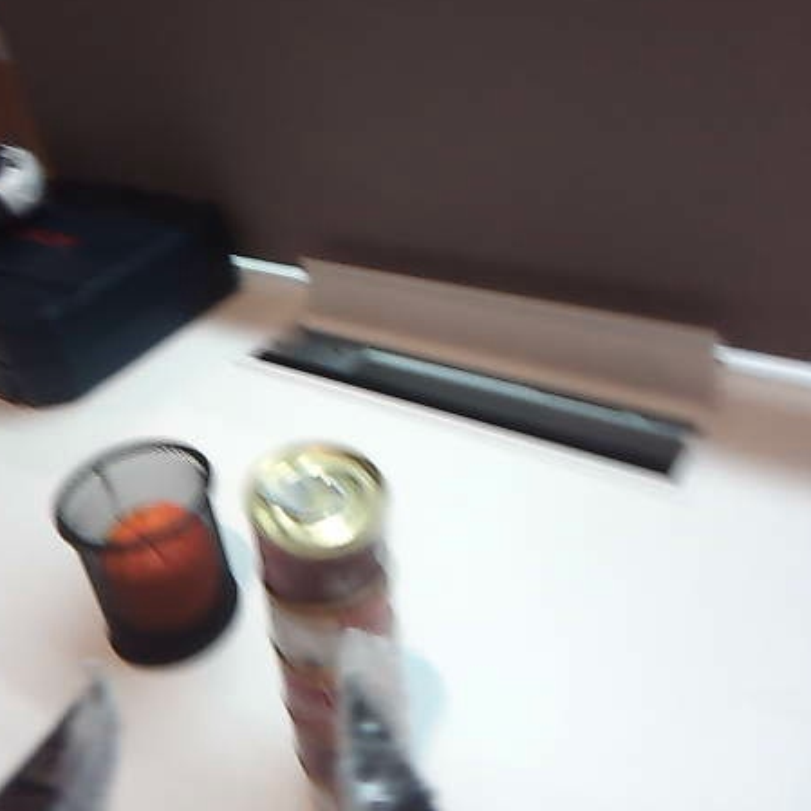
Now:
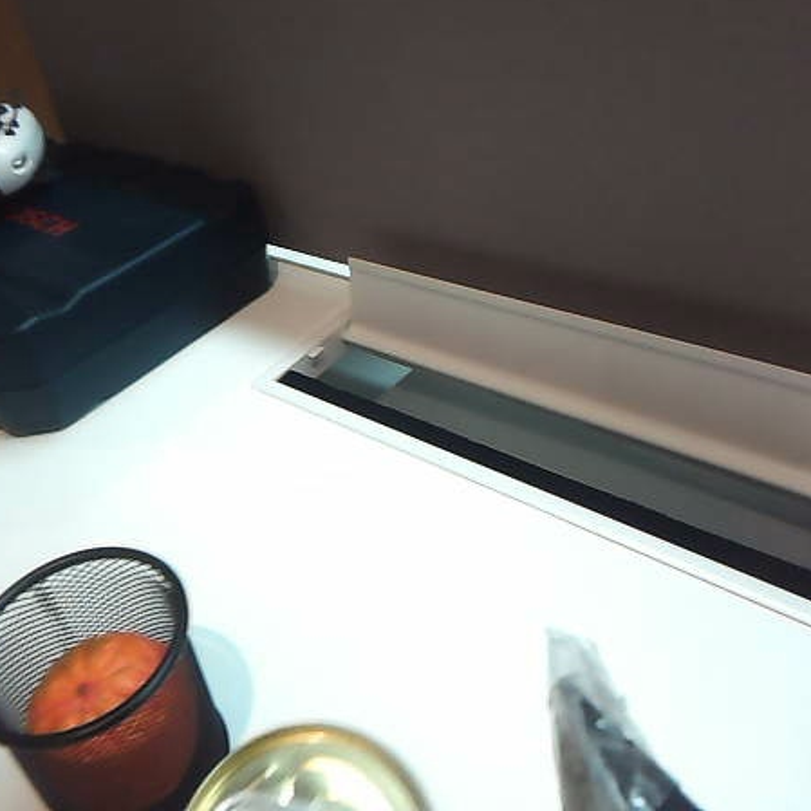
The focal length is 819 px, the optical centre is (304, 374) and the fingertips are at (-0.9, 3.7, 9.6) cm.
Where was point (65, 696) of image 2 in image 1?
[127, 529]
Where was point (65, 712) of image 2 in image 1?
[129, 536]
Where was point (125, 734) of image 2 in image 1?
[170, 554]
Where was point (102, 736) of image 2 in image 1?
[154, 552]
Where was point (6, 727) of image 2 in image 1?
[90, 541]
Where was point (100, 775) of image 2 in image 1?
[151, 587]
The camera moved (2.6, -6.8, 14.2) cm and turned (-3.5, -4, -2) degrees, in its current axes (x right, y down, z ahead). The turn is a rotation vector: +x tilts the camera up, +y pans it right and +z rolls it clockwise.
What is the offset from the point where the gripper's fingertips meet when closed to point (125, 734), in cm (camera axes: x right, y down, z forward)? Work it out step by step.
Match in image 1: (170, 554)
Lens distortion: small
Without the rotation = (170, 554) rotated by (3.5, 4, 2) degrees = (224, 497)
Disparity in y = 497 - 734 = -237 px
Pixels from centre = 497 - 374 = 123 px
Depth = (focal length * move down - pixels from centre * move ahead) / disparity = (819 * (-6.8) - 123 * 14.2) / (-237) = (-5569.2 - 1746.6) / (-237) = -7315.8 / (-237) = 30.9 cm
Right of the camera = (x - centre x) * depth / focal length = (125 - 304) * 30.9 / 819 = -6.8 cm
Down from the camera = (y - centre y) * depth / focal length = (734 - 374) * 30.9 / 819 = 13.6 cm
From the fingertips = (right, down, depth) - fingertips = (-6.8, 13.6, 30.9) - (-0.9, 3.7, 9.6) = (-5.9, 9.9, 21.3) cm
Between the fingers? no
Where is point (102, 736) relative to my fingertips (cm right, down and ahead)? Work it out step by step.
Match in image 1: (154, 552)
Lens distortion: small
Without the rotation = (154, 552) rotated by (3.5, 4, 2) degrees = (209, 494)
Disparity in y = 494 - 736 = -242 px
Pixels from centre = 494 - 374 = 120 px
Depth = (focal length * move down - pixels from centre * move ahead) / disparity = (819 * (-6.8) - 120 * 14.2) / (-242) = (-5569.2 - 1704) / (-242) = -7273.2 / (-242) = 30.1 cm
Right of the camera: about -7.4 cm
Down from the camera: about 13.1 cm
From the fingertips = (right, down, depth) - fingertips = (-7.4, 13.1, 30.1) - (-0.9, 3.7, 9.6) = (-6.5, 9.4, 20.5) cm
Between the fingers? no
